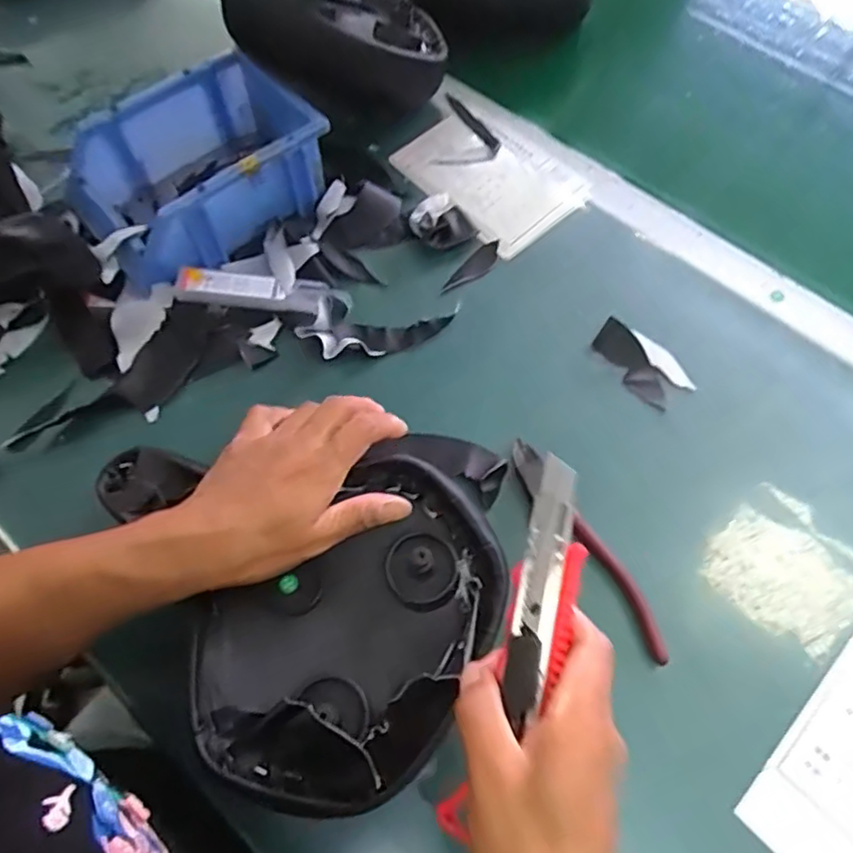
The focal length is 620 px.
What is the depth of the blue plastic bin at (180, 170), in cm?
48.8
